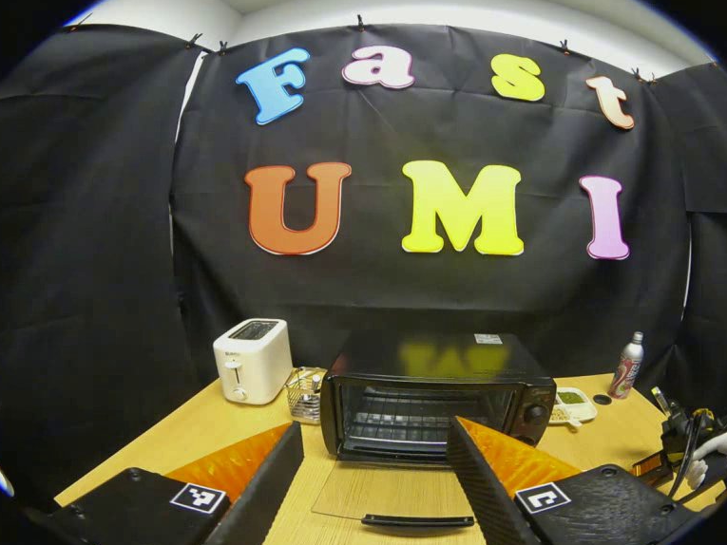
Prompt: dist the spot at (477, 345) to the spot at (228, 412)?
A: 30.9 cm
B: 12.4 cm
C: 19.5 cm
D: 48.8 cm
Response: D

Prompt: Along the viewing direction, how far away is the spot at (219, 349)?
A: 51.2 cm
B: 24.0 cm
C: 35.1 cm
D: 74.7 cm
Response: A

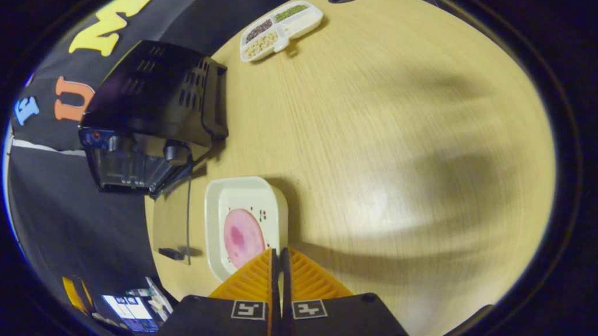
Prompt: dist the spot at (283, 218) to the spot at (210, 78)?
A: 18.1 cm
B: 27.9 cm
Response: B

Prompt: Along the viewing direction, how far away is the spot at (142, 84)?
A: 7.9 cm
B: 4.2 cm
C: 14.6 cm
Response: C

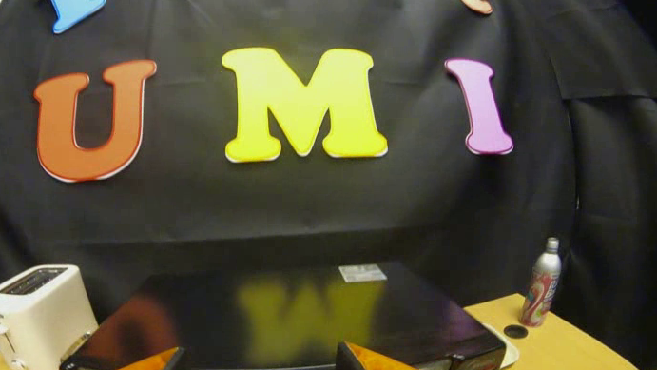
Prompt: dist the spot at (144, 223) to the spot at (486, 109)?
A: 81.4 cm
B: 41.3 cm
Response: A

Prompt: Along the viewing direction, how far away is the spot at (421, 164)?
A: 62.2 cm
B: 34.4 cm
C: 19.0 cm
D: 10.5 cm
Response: A

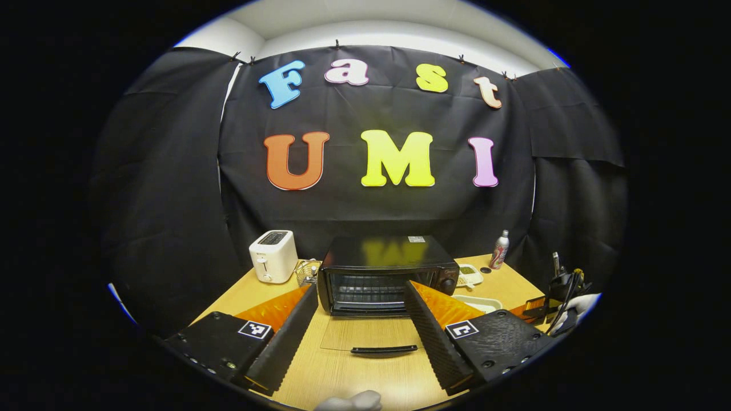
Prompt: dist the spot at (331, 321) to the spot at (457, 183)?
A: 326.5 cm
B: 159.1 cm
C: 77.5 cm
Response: C

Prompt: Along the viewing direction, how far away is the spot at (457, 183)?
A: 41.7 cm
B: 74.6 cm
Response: B

